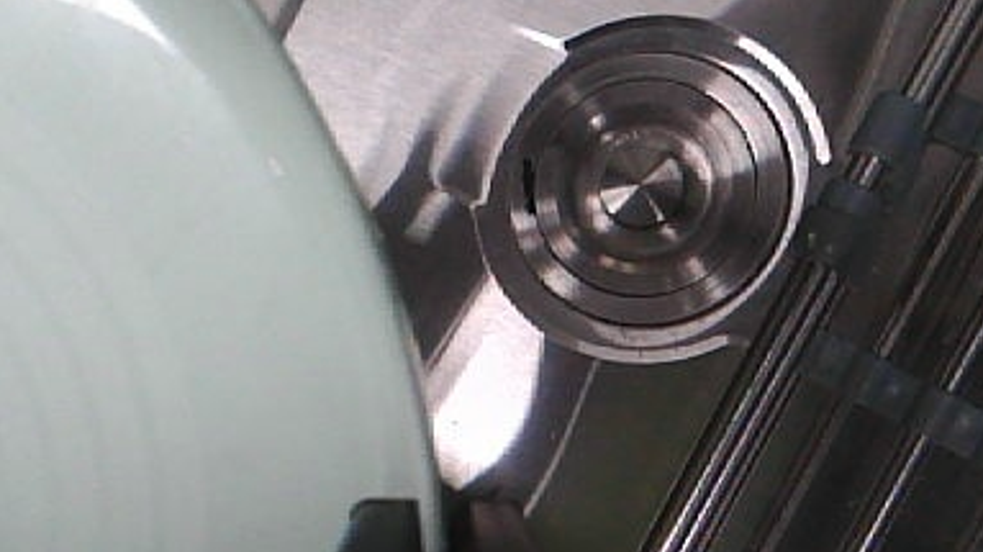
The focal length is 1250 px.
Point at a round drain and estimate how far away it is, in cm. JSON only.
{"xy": [637, 214], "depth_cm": 46.2}
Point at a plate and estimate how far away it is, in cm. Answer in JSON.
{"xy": [16, 368], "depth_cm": 14.8}
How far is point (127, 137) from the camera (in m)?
0.146
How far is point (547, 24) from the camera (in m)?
0.481
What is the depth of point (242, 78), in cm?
14.0
